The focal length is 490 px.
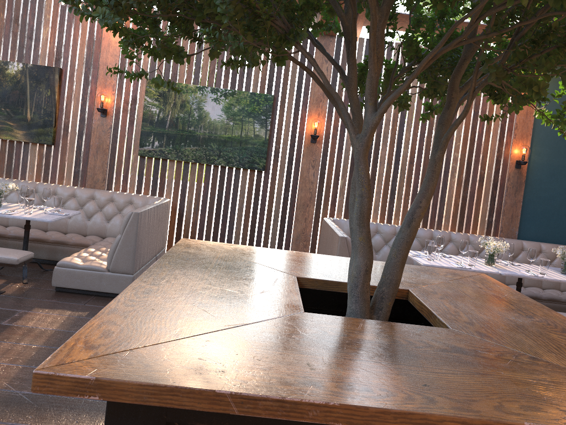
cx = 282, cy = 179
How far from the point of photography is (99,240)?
5907 millimetres

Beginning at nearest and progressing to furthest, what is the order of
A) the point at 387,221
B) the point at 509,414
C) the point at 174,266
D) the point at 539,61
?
the point at 509,414, the point at 539,61, the point at 174,266, the point at 387,221

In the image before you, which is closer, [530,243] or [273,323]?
[273,323]

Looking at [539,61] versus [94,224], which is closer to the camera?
[539,61]

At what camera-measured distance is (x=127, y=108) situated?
20.8 ft

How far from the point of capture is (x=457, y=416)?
3.51 ft

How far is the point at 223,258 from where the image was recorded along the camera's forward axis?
7.84 feet

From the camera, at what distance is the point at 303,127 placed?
6420 mm

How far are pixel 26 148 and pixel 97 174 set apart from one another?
3.18 ft

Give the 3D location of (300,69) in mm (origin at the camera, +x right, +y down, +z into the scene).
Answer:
(235, -1435, 6388)

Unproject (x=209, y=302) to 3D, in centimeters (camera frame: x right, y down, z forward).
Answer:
(-25, 42, 167)

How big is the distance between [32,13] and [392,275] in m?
6.20

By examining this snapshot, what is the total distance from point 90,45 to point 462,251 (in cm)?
514

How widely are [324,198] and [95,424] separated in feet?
14.1

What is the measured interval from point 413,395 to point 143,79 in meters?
5.89

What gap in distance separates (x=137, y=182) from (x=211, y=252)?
419cm

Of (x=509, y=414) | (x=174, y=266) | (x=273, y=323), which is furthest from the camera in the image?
(x=174, y=266)

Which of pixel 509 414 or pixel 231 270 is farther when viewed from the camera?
pixel 231 270

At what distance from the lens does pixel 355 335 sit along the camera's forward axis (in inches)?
59.7

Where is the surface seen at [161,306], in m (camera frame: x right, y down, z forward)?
(-0.39, 0.40, 1.56)

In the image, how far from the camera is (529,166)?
258 inches

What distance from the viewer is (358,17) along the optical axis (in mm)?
6231

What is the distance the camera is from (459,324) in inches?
69.6
